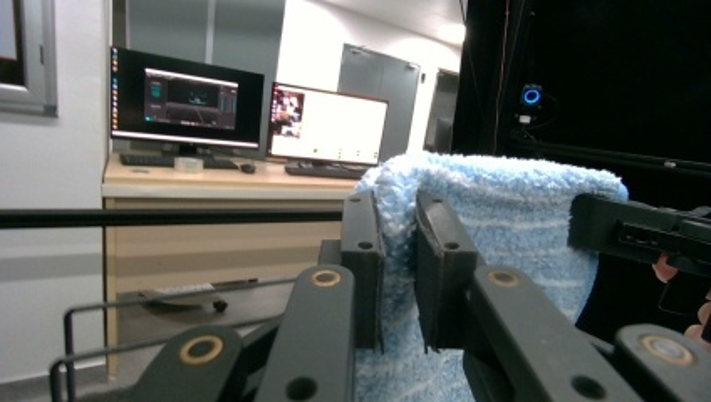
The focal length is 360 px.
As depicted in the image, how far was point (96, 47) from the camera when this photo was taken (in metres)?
1.016

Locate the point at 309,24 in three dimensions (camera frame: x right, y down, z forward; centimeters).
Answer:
(-49.6, -195.7, 401.3)

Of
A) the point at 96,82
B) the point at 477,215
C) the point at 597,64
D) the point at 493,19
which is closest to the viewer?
the point at 477,215

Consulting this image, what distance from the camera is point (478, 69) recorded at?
1429 millimetres

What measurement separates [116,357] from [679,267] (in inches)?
63.32

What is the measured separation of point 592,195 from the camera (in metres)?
0.158

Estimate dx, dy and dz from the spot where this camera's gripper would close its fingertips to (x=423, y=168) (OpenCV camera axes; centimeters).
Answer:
(1.2, -1.7, 0.6)

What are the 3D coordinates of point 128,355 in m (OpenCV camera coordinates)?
(-0.863, 0.596, 1.376)

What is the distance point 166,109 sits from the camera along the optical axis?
1.492 metres

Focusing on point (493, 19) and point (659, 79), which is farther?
point (493, 19)

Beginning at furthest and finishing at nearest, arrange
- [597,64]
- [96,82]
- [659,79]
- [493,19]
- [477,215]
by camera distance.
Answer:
[493,19] → [597,64] → [659,79] → [96,82] → [477,215]

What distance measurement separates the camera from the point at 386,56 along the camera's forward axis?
461.2cm

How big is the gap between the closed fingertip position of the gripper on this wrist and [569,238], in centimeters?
9.7

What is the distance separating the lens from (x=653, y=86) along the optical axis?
3.776 ft

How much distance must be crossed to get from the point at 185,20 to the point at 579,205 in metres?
1.880

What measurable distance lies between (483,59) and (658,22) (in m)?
0.532

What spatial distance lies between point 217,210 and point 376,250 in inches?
40.42

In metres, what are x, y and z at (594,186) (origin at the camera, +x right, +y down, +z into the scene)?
(0.105, -0.006, 0.157)

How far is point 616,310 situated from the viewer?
119.6 centimetres

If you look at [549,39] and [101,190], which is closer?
[101,190]

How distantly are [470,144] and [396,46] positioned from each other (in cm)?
361.3

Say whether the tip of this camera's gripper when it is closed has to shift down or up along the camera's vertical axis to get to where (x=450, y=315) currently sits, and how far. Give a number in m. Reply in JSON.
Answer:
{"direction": "down", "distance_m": 0.018}

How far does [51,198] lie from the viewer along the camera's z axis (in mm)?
1044

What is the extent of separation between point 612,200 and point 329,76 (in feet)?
14.442

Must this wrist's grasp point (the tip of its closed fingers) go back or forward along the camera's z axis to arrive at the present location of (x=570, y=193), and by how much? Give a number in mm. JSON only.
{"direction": "forward", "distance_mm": 42}

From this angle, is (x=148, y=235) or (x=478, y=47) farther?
(x=478, y=47)

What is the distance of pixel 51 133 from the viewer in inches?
39.74
